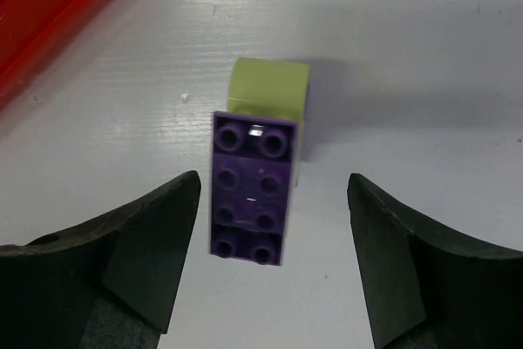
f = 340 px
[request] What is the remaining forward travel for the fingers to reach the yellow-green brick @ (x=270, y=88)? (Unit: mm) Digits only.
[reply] 26
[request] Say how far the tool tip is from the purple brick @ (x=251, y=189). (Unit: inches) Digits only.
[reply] 0.7
